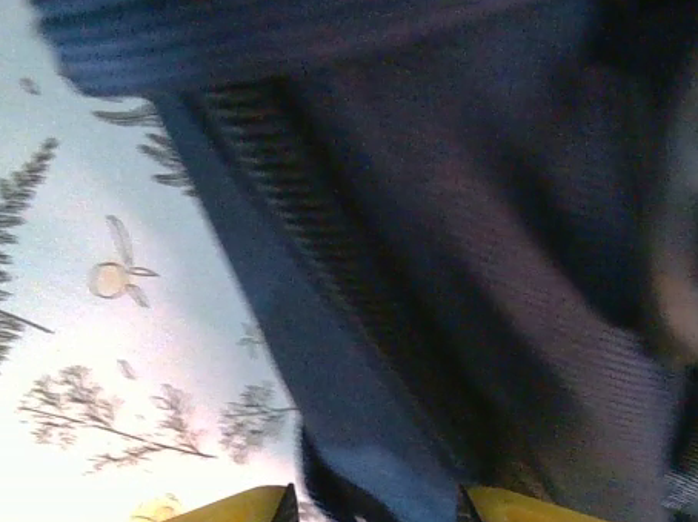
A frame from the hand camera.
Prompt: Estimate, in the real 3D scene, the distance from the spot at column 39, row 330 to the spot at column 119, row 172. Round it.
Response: The distance is about 4cm.

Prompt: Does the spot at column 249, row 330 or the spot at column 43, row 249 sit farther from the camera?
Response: The spot at column 249, row 330 sits farther back.

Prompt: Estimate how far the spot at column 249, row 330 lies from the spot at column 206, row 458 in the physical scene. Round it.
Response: Just about 4cm.

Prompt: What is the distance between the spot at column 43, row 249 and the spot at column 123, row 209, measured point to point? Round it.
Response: Best guess: 2cm.

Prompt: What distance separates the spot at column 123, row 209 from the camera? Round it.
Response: About 13cm.

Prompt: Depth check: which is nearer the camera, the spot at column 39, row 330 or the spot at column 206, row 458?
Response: Pretty sure it's the spot at column 39, row 330.

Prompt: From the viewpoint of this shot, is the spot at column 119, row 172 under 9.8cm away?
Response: no

